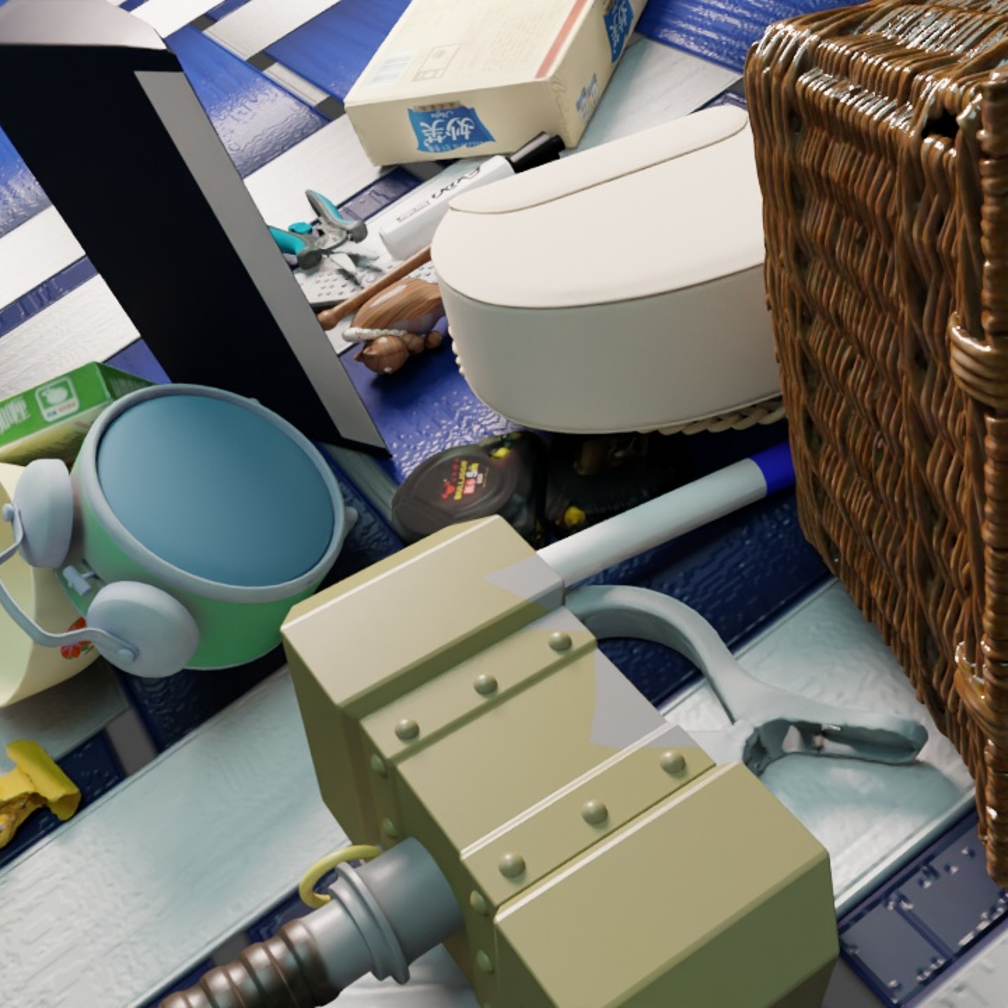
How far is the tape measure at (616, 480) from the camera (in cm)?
57.2
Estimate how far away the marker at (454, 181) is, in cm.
78.4
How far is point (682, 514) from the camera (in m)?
0.530
